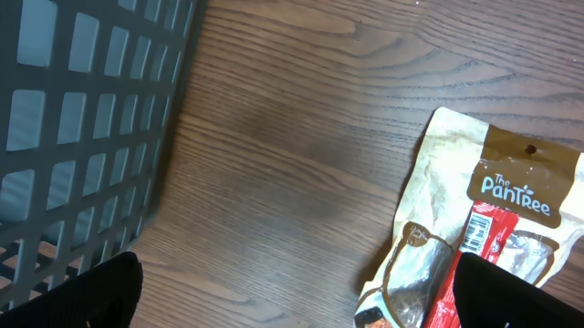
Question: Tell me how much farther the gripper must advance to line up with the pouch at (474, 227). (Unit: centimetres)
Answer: Approximately 11.2 centimetres

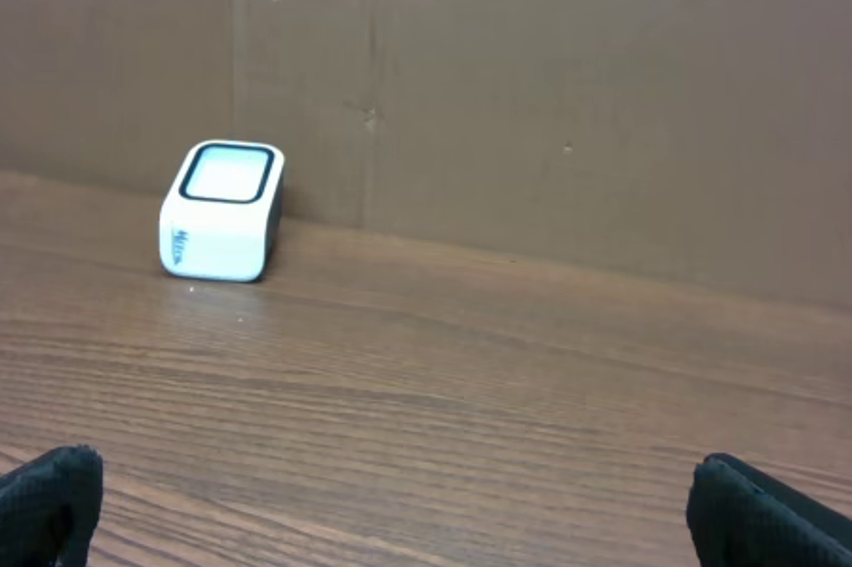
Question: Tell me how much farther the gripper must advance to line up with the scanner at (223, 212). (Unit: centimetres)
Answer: Approximately 40.2 centimetres

